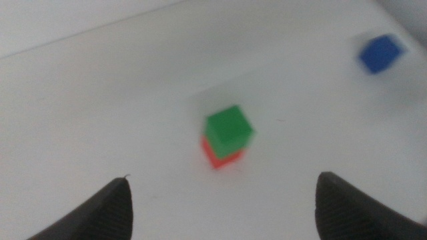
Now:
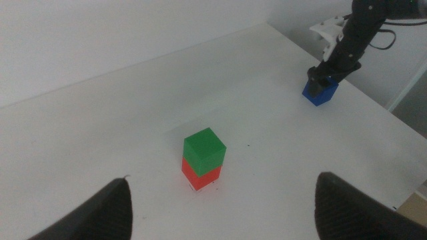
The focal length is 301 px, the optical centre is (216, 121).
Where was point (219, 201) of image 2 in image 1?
[240, 185]
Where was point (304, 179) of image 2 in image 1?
[341, 167]
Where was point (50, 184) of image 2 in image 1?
[58, 149]
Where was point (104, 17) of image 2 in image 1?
out of view
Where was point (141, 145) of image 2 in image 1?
[157, 111]
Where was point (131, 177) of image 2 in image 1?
[144, 148]
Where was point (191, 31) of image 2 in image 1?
out of view
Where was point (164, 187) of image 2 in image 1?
[180, 163]
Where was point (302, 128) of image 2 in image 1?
[346, 104]
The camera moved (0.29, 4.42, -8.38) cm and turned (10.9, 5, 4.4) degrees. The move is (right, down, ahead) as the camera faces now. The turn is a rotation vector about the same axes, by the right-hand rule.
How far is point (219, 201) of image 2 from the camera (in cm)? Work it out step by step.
Match in image 1: (240, 185)
Lens distortion: small
With the camera's turn undone = (240, 185) rotated by (-10.9, -5, -4.4) degrees = (222, 247)
Shift in y = 247 - 201 = 46 px
Pixels from centre = 247 - 121 = 126 px
Depth = (focal length * move down - pixels from centre * move ahead) / shift = (301 * 4.42 - 126 * (-8.38)) / 46 = (1330.42 - (-1055.88)) / 46 = 2386.3 / 46 = 51.9 cm
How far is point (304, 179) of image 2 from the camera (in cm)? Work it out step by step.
Match in image 1: (341, 167)
Lens distortion: small
With the camera's turn undone = (341, 167) rotated by (-10.9, -5, -4.4) degrees = (321, 216)
Shift in y = 216 - 179 = 37 px
Pixels from centre = 216 - 121 = 95 px
Depth = (focal length * move down - pixels from centre * move ahead) / shift = (301 * 4.42 - 95 * (-8.38)) / 37 = (1330.42 - (-796.1)) / 37 = 2126.52 / 37 = 57.5 cm
